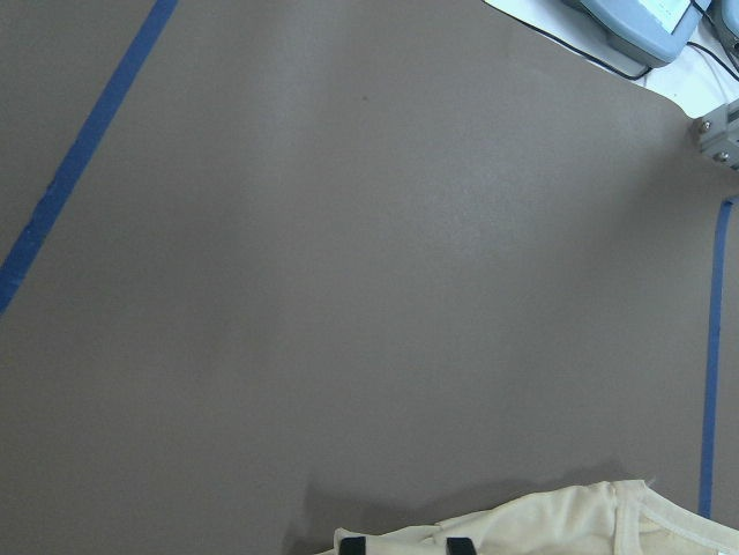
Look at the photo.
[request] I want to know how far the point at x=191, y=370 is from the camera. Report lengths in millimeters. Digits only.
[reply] 249
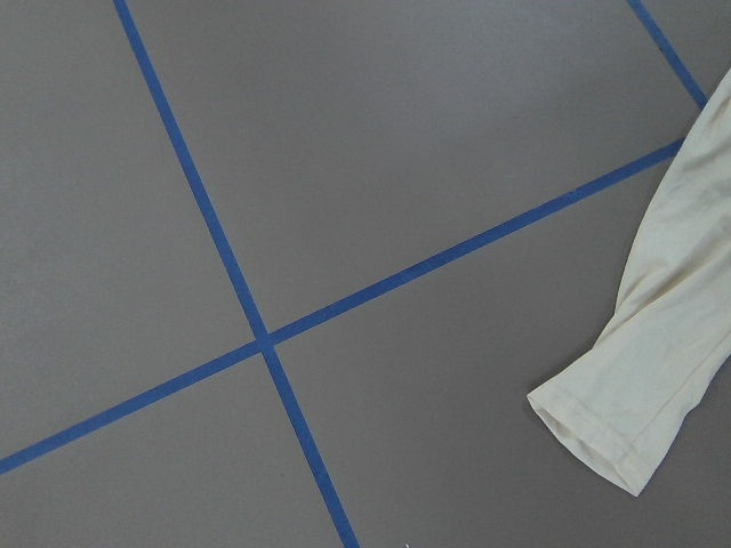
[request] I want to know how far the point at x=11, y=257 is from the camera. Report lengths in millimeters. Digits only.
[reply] 415
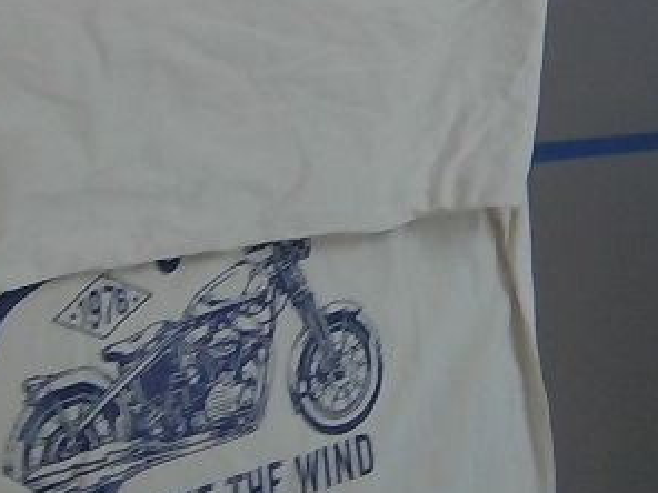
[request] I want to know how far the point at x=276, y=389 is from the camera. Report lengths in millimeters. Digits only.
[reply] 429
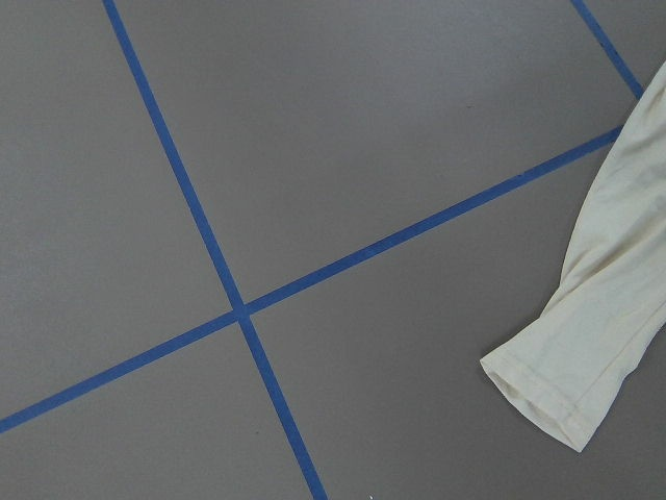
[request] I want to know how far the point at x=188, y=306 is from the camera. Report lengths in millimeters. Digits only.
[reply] 399
